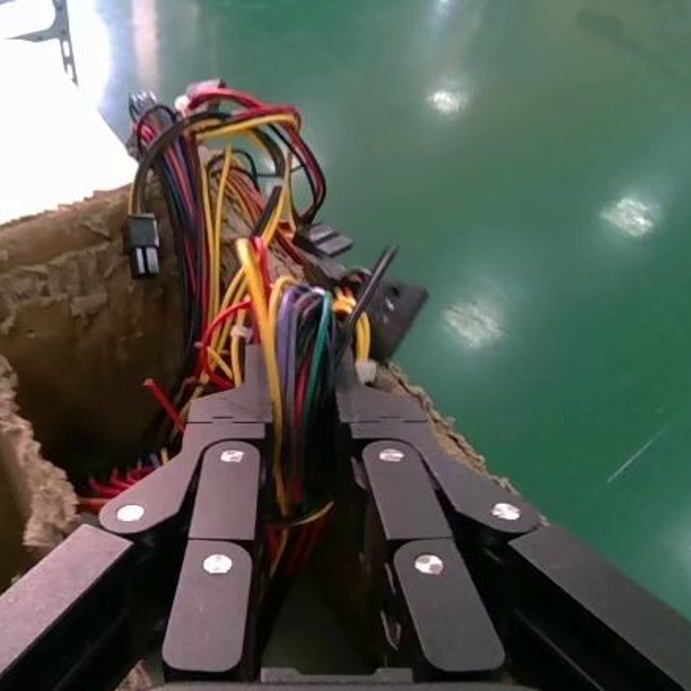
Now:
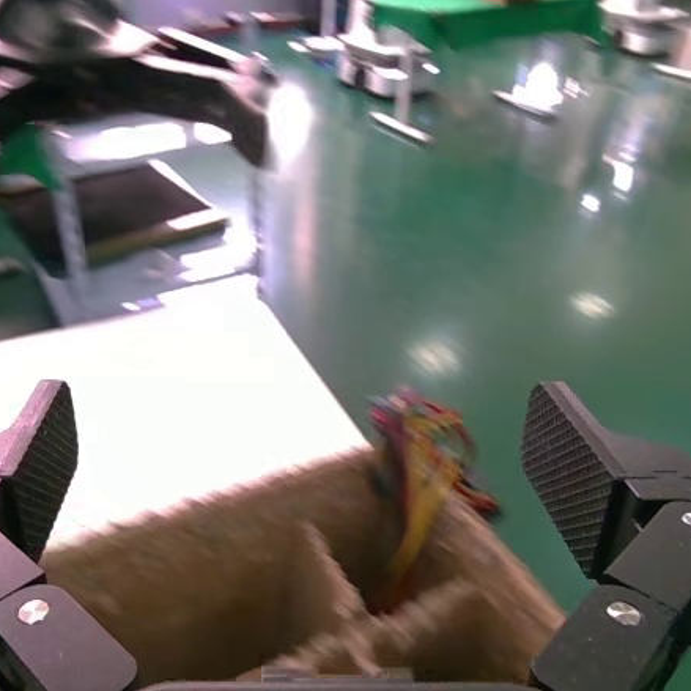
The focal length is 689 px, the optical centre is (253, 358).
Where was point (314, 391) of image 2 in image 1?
[114, 167]
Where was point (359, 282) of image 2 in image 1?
[198, 68]
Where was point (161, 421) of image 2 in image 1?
out of view
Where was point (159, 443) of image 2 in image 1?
out of view
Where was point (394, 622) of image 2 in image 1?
hidden
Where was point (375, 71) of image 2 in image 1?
out of view
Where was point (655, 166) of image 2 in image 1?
out of view
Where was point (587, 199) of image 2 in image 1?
out of view
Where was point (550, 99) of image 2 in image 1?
out of view
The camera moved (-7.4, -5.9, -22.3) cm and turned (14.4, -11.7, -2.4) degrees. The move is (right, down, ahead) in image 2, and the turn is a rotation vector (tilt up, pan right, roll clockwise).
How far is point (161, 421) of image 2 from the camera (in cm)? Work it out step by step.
In image 1: out of view, so can't triangulate
Estimated depth ≈ 90.6 cm
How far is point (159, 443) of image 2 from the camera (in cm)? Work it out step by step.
In image 1: out of view, so can't triangulate
Estimated depth ≈ 87.4 cm
